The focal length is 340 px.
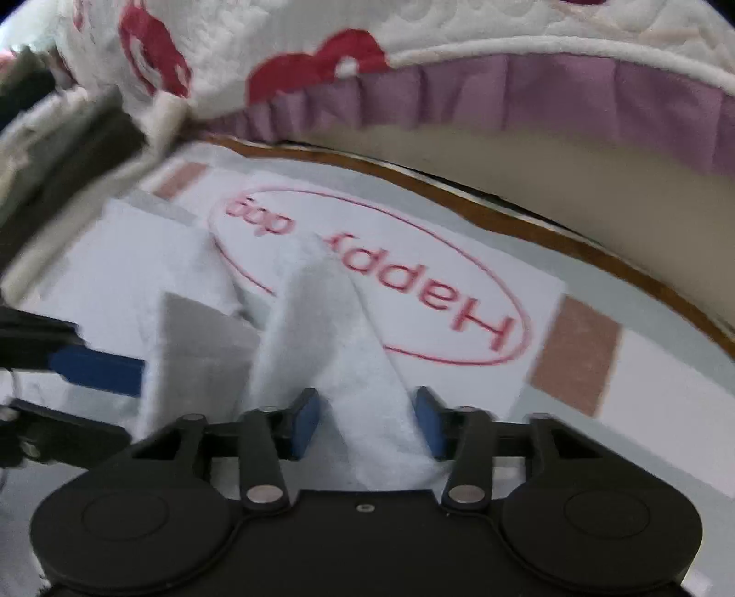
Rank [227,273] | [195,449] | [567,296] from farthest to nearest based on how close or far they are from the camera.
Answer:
[227,273] > [567,296] > [195,449]

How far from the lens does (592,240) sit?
196mm

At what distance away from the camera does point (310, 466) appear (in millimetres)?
145

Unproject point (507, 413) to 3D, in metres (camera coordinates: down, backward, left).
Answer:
(0.044, -0.143, -0.066)

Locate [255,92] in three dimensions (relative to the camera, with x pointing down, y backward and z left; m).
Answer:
(-0.223, -0.276, 0.107)

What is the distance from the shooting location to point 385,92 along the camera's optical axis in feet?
0.654

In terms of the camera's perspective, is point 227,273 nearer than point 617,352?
No

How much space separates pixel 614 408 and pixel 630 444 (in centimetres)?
2.2

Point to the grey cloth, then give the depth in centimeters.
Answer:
(321, 331), 16.2 centimeters

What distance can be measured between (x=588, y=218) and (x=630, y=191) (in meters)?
0.042

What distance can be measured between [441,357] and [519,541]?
0.125m

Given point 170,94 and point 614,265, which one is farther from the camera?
point 170,94

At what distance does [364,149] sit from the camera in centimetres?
25.9

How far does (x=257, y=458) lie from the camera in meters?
0.068

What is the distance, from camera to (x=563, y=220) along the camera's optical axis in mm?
202

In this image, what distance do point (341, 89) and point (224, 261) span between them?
157 mm

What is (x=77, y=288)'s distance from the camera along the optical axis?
0.876ft

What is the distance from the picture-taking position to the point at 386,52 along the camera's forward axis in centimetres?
17.3
